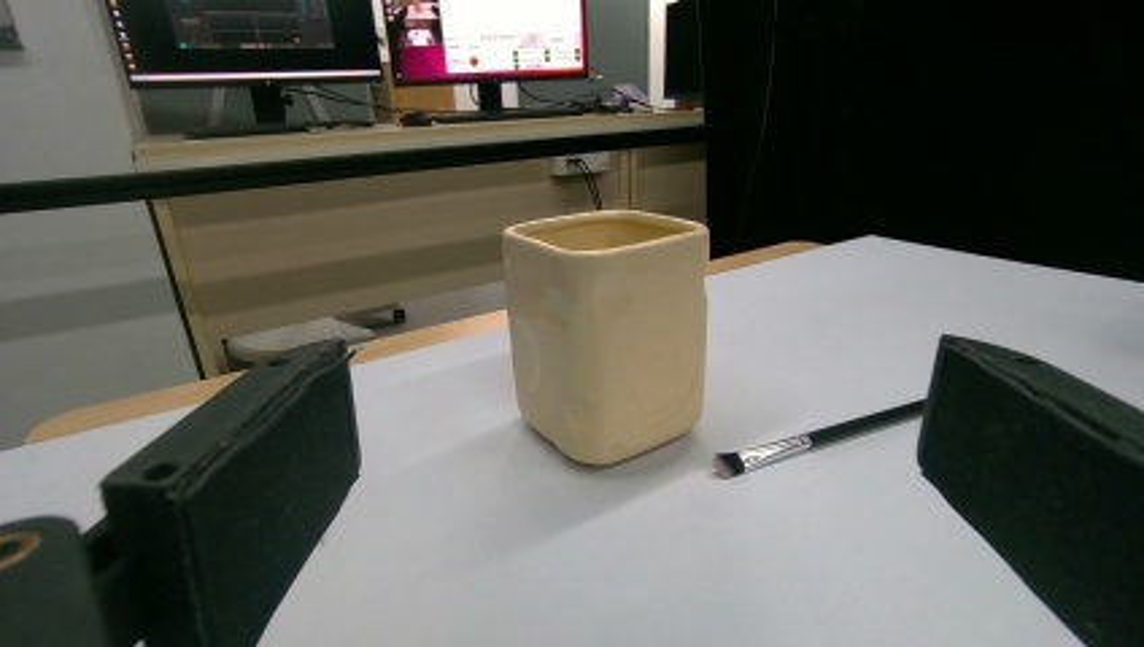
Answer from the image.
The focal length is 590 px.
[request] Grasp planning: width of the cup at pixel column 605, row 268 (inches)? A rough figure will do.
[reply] 4in
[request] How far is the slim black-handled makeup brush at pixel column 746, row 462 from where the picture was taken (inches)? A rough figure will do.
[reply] 11in
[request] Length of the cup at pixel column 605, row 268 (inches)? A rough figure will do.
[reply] 5in
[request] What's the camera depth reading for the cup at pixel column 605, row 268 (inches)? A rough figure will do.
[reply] 10in
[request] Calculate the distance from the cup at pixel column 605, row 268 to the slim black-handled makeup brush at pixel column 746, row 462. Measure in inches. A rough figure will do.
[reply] 5in
